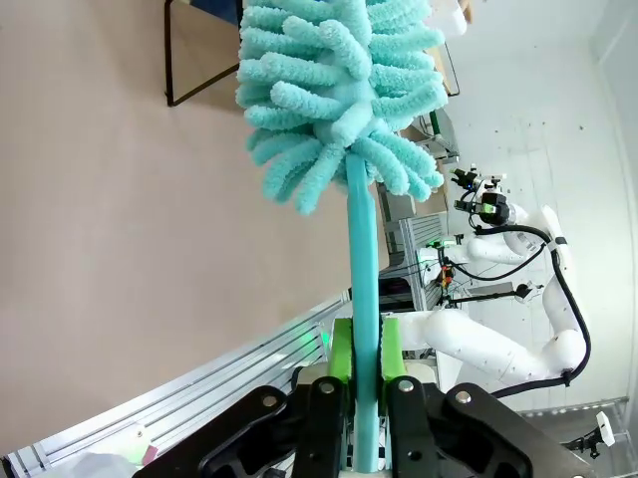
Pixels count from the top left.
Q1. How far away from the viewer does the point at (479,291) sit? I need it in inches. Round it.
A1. 100 inches.

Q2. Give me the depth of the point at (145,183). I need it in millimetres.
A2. 434 millimetres.

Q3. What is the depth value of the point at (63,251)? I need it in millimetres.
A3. 325 millimetres.

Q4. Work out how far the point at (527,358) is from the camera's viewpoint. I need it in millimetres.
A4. 789 millimetres.

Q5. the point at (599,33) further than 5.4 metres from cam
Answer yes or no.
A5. No.

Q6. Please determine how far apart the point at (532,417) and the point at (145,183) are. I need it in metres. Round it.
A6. 4.60 metres.

